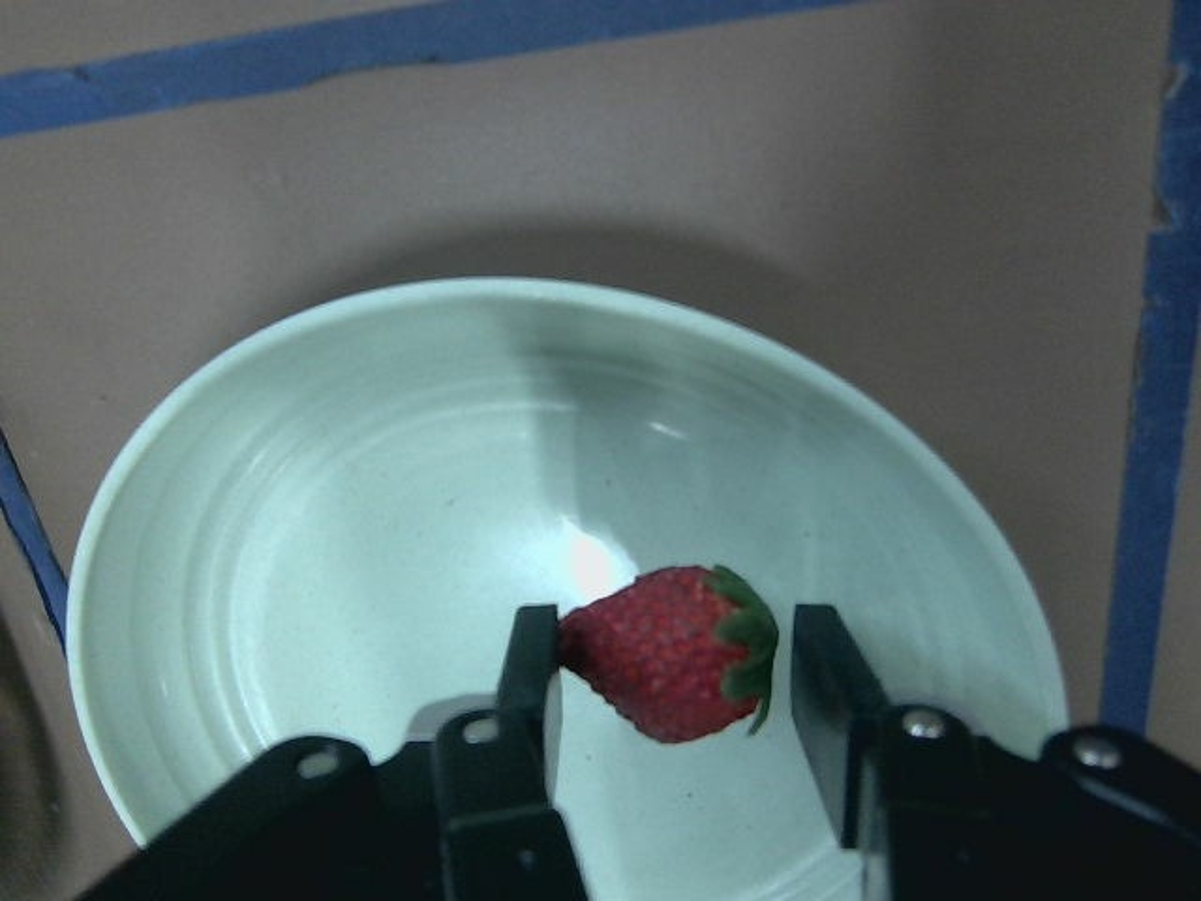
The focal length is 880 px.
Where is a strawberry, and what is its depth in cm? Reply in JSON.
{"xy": [678, 648], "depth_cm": 14.8}
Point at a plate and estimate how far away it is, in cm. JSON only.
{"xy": [415, 460], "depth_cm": 17.3}
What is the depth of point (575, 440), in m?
0.167
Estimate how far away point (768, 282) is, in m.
0.159
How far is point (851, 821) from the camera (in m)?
0.126
